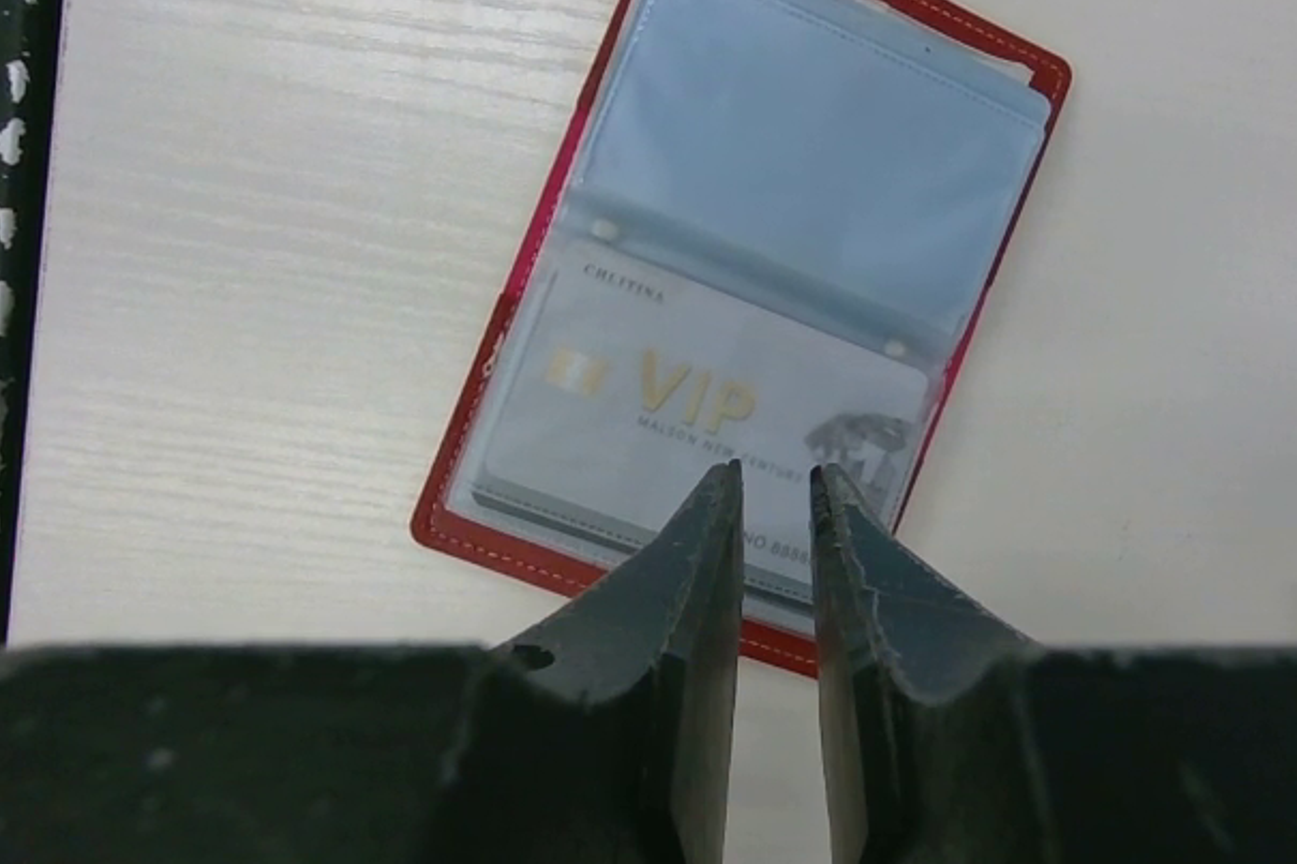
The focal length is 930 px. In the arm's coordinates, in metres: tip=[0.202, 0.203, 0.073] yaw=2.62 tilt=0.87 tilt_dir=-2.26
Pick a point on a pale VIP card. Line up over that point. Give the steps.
Pale VIP card: at (659, 382)
Going straight down, the gripper lands at: (727, 445)
Offset right in the image: about -0.015 m
Offset up in the image: about 0.014 m
Image right, in the arm's axes = (cos(yaw), sin(yaw)) = (cos(2.62), sin(2.62)) = (-0.867, 0.498)
Image up, in the arm's axes = (-sin(yaw), cos(yaw)) = (-0.498, -0.867)
Move = offset right * image right + offset up * image up = -0.015 * (-0.867, 0.498) + 0.014 * (-0.498, -0.867) = (0.006, -0.020) m
Goal = tip + move = (0.202, 0.203) + (0.006, -0.020) = (0.208, 0.183) m
Distance to move = sqrt(0.006^2 + (-0.020)^2) = 0.021 m
Lined up already (within 0.02 m)? 0.021 >= 0.02, so no
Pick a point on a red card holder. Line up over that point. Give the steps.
Red card holder: at (457, 534)
Going straight down, the gripper lands at: (727, 445)
Offset right in the image: about -0.058 m
Offset up in the image: about -0.018 m
Image right, in the arm's axes = (cos(yaw), sin(yaw)) = (cos(2.62), sin(2.62)) = (-0.867, 0.498)
Image up, in the arm's axes = (-sin(yaw), cos(yaw)) = (-0.498, -0.867)
Move = offset right * image right + offset up * image up = -0.058 * (-0.867, 0.498) + (-0.018) * (-0.498, -0.867) = (0.059, -0.013) m
Goal = tip + move = (0.202, 0.203) + (0.059, -0.013) = (0.261, 0.190) m
Distance to move = sqrt(0.059^2 + (-0.013)^2) = 0.060 m
Lined up already (within 0.02 m)? 0.060 >= 0.02, so no
